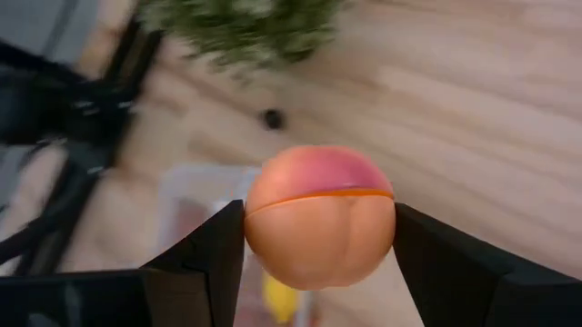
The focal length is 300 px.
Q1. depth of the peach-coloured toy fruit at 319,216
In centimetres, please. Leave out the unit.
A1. 8

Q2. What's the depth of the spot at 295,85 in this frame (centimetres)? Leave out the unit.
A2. 36

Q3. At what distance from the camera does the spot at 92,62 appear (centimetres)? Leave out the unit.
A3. 49

